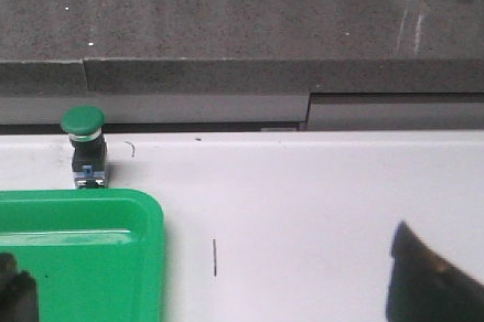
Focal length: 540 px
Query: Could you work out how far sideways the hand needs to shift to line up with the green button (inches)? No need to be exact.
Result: It comes to 4 inches left.
